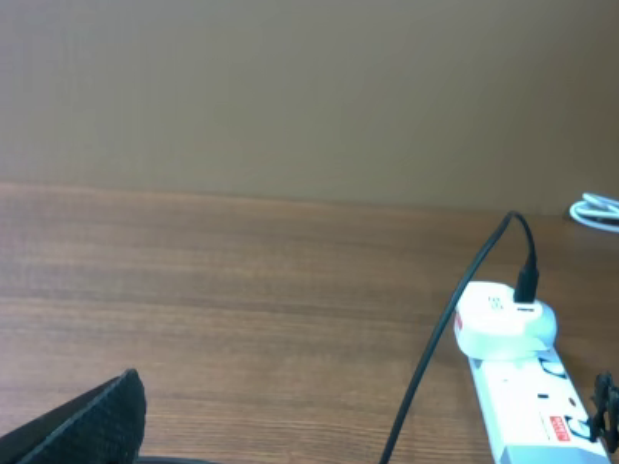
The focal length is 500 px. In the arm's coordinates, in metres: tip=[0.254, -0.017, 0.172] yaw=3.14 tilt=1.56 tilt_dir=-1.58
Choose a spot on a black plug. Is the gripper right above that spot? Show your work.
Black plug: at (527, 281)
Where the gripper would land: below the picture
Offset right in the picture: about 0.113 m
Offset up in the picture: about 0.232 m
Picture right, in the arm's axes = (cos(yaw), sin(yaw)) = (cos(3.14), sin(3.14)) = (-1.000, 0.002)
Picture up, in the arm's axes = (-sin(yaw), cos(yaw)) = (-0.002, -1.000)
Move = offset right * picture right + offset up * picture up = 0.113 * (-1.000, 0.002) + 0.232 * (-0.002, -1.000) = (-0.113, -0.232) m
Goal = tip + move = (0.254, -0.017) + (-0.113, -0.232) = (0.141, -0.249) m
Length of the move = sqrt((-0.113)^2 + (-0.232)^2) = 0.258 m
Lined up (within 0.02 m)? 0.258 >= 0.02, so no
